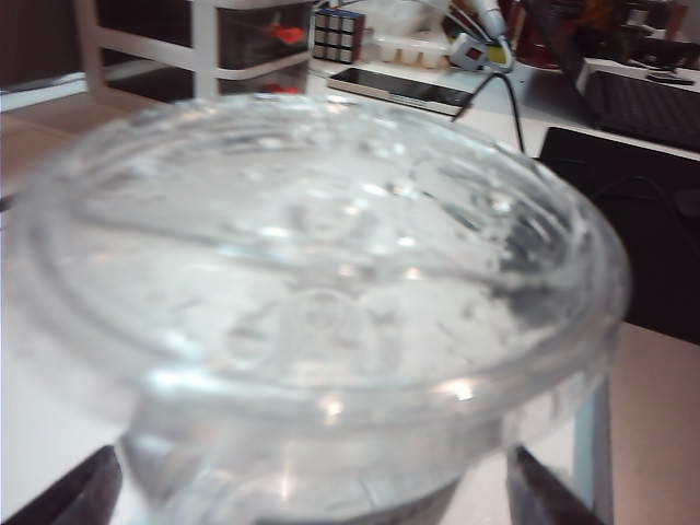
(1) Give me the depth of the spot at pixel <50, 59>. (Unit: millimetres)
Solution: 409 mm.
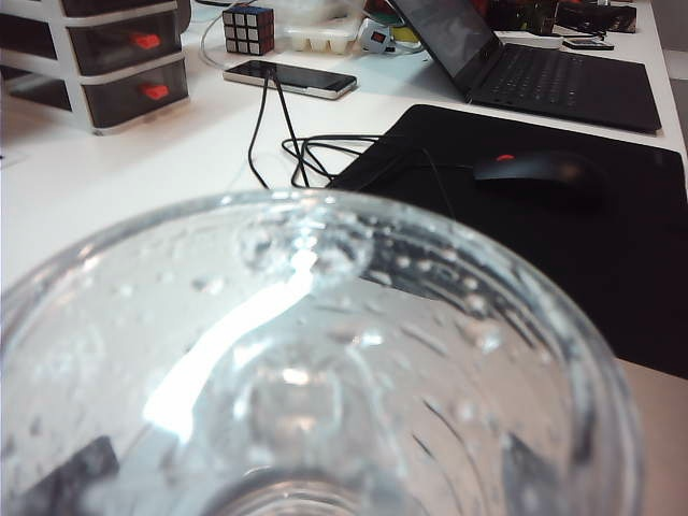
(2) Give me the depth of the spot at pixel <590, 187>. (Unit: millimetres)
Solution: 388 mm.
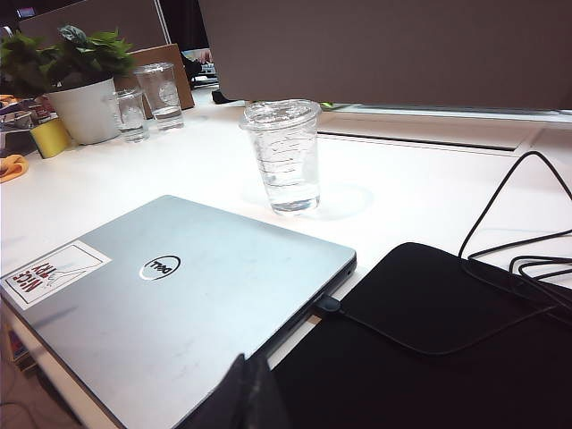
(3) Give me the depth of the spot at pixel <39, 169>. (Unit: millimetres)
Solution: 882 mm.
